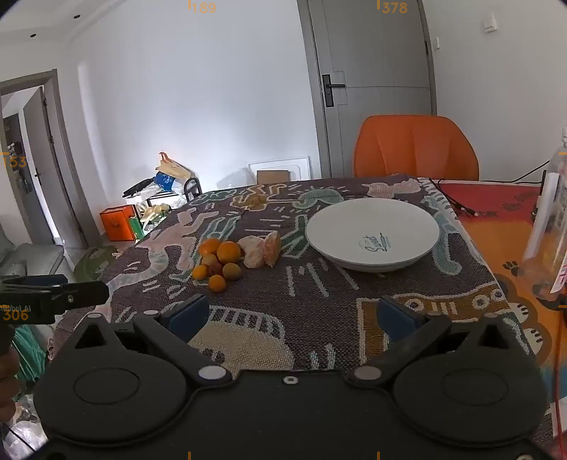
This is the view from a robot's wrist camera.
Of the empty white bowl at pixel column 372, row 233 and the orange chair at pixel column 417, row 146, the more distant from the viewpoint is the orange chair.
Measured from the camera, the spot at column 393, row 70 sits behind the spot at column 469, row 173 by 70.6cm.
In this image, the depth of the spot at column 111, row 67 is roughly 165.5cm.
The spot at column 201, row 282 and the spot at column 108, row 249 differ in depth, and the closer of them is the spot at column 201, row 282.
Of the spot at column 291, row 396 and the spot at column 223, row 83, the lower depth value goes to the spot at column 291, row 396.
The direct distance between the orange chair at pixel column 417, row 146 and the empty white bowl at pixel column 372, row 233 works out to 63.5cm.
